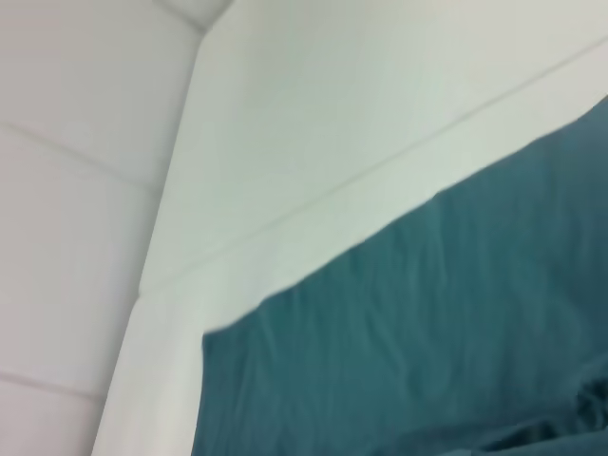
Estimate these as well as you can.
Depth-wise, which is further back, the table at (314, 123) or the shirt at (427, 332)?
The table
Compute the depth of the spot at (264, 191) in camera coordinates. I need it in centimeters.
74.5 centimetres
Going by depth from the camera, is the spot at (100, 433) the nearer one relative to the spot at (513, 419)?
No
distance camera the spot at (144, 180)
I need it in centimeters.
111.4 centimetres
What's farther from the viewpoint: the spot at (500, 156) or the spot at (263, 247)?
The spot at (263, 247)
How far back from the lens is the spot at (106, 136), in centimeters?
108.7 centimetres
